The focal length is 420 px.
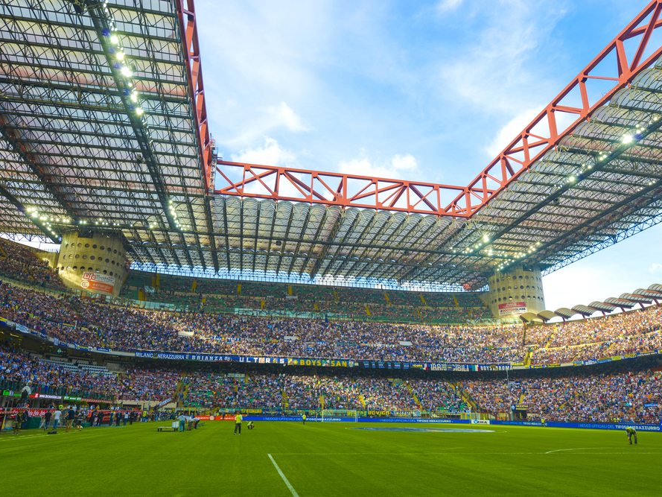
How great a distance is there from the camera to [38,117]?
32864 mm

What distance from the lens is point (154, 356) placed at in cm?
5162

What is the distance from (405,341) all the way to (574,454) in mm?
46498

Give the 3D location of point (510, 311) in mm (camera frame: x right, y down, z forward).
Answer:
(29217, 10182, 67666)

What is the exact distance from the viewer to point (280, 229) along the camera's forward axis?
51.3m

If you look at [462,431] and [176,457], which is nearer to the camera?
[176,457]

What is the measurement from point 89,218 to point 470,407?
2119 inches

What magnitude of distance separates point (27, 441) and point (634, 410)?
50.7 metres

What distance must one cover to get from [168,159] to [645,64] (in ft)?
120

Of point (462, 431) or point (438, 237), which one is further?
point (438, 237)

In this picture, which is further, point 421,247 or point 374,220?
point 421,247

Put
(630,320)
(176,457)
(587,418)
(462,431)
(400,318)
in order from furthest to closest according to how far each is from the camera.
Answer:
(400,318) → (630,320) → (587,418) → (462,431) → (176,457)

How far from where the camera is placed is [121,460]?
42.6 ft

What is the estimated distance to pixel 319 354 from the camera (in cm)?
5752

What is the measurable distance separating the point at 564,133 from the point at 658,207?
1971 cm

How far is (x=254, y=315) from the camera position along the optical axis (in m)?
65.5

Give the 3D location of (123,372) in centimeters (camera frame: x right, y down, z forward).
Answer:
(-2481, 1479, 5079)

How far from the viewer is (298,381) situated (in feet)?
181

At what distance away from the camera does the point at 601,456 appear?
16.3m

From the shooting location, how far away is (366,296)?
75372mm

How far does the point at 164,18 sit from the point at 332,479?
86.1 ft

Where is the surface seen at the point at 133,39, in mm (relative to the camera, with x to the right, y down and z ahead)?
(-12345, -13059, 26601)

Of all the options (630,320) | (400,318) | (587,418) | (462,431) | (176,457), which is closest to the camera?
(176,457)
